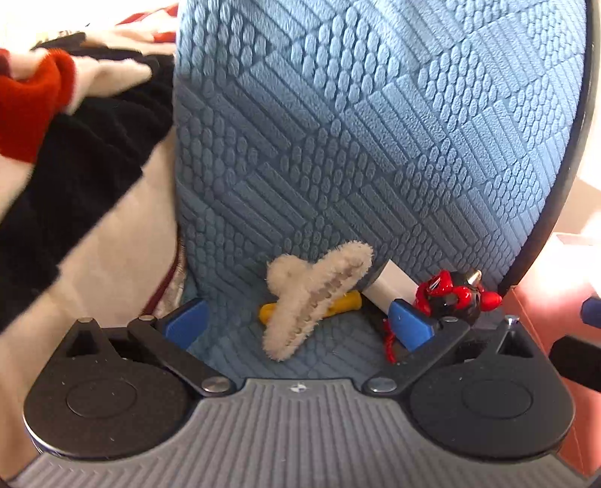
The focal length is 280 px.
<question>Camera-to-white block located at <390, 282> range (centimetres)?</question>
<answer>24.4 centimetres</answer>
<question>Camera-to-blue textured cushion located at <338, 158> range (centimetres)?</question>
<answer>20.7 centimetres</answer>
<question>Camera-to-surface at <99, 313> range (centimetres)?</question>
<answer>11.1 centimetres</answer>
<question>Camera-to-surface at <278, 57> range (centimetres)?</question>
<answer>16.1 centimetres</answer>
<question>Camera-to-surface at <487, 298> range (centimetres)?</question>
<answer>19.0 centimetres</answer>
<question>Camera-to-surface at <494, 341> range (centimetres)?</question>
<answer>7.1 centimetres</answer>
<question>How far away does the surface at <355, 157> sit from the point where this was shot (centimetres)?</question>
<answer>20.7 centimetres</answer>
